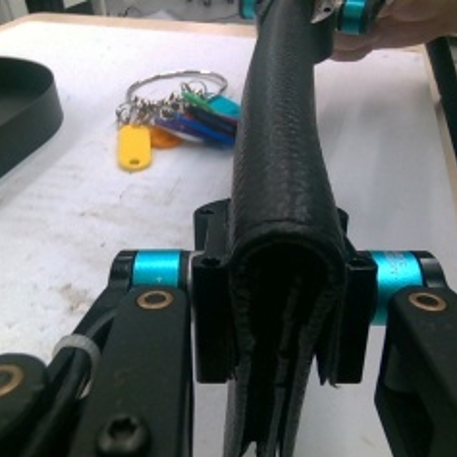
The camera is separated from the yellow tag at (134, 134) by 29 centimetres.
The yellow tag at (134, 134) is roughly 2 centimetres across.
